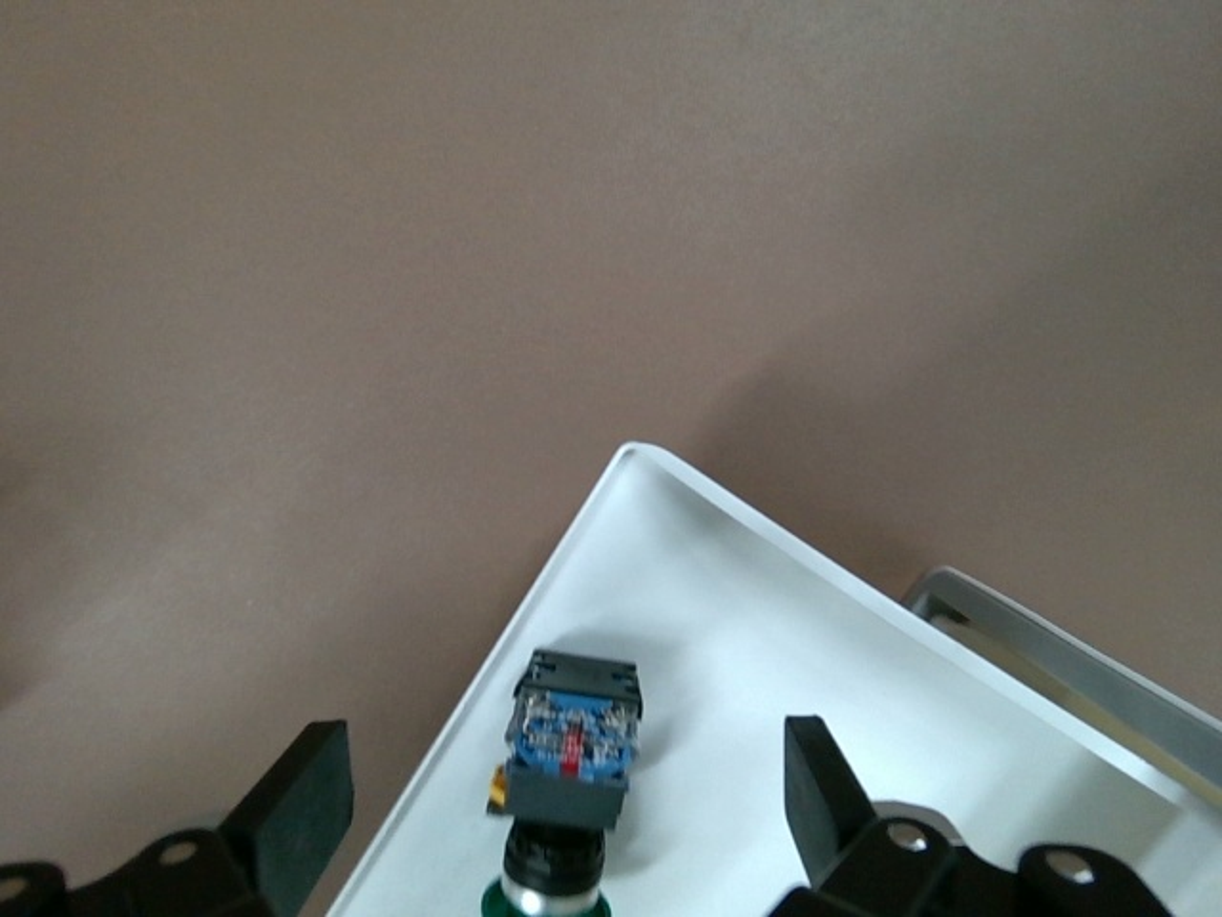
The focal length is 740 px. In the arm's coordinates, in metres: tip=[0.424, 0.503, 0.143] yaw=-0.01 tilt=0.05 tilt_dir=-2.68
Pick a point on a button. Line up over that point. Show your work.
Button: at (566, 755)
Where the gripper would land: (585, 633)
Offset right in the image ≈ -0.005 m
Offset up in the image ≈ -0.028 m
Image right, in the arm's axes = (cos(yaw), sin(yaw)) = (cos(-0.01), sin(-0.01)) = (1.000, -0.010)
Image up, in the arm's axes = (-sin(yaw), cos(yaw)) = (0.010, 1.000)
Move = offset right · image right + offset up · image up = -0.005 · (1.000, -0.010) + (-0.028) · (0.010, 1.000) = (-0.005, -0.028) m
New position = tip + move = (0.424, 0.503) + (-0.005, -0.028) = (0.419, 0.475) m
Length of the move = √((-0.005)² + (-0.028)²) = 0.028 m
Lined up already (within 0.02 m)? 0.028 ≥ 0.02, so no
